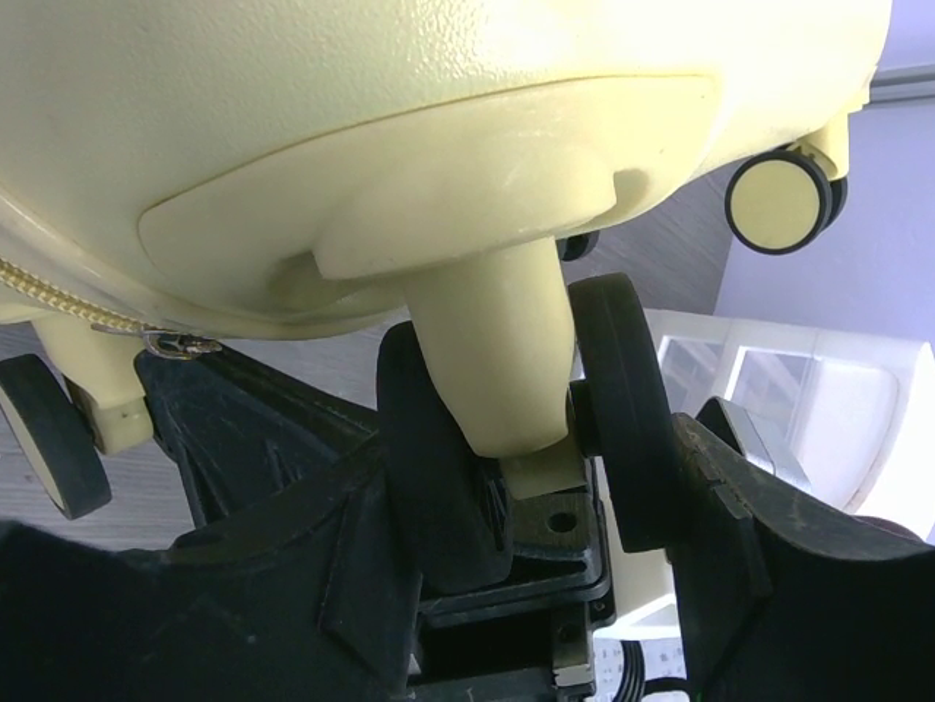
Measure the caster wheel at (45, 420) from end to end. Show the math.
True size ≈ 5.2 cm
Endpoints: (13, 359), (92, 510)
Size in the image = sqrt((92 - 13)^2 + (510 - 359)^2) = 170 px
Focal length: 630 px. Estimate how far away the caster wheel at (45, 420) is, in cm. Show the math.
Depth = focal length * true size / size in the image = 630 * 5.2 / 170 = 19.3 cm
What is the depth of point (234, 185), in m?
0.073
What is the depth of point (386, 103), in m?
0.069
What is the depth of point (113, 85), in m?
0.067
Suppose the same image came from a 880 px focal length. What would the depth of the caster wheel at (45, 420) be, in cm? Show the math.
Depth = focal length * true size / size in the image = 880 * 5.2 / 170 = 26.9 cm
